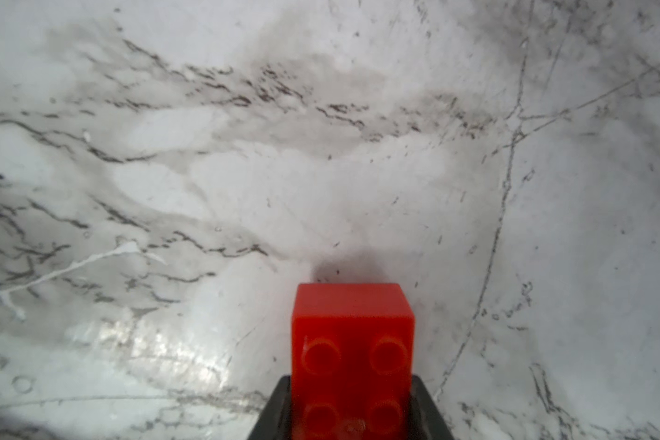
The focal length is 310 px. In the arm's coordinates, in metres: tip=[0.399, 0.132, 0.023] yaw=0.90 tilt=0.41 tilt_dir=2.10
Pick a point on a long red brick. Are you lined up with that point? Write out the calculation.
Long red brick: at (353, 320)
Spot straight below the gripper: (353, 396)
Error right in the picture ≈ -0.003 m
Error up in the picture ≈ 0.027 m
Picture right, in the arm's axes = (cos(yaw), sin(yaw)) = (cos(0.90), sin(0.90)) = (0.622, 0.783)
Picture up, in the arm's axes = (-sin(yaw), cos(yaw)) = (-0.783, 0.622)
Move = error right × picture right + error up × picture up = -0.003 × (0.622, 0.783) + 0.027 × (-0.783, 0.622) = (-0.023, 0.014) m
Target = tip + move = (0.399, 0.132) + (-0.023, 0.014) = (0.376, 0.146) m
Distance to move = √((-0.023)² + 0.014²) = 0.027 m
Lined up (within 0.02 m)? 0.027 ≥ 0.02, so no
